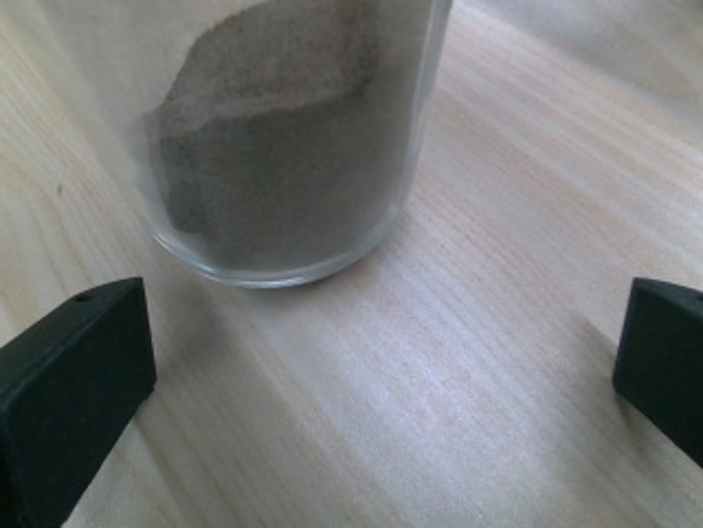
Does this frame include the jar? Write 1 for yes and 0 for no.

1

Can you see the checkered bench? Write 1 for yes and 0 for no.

0

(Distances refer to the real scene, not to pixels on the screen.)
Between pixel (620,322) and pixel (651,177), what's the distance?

3.3 cm

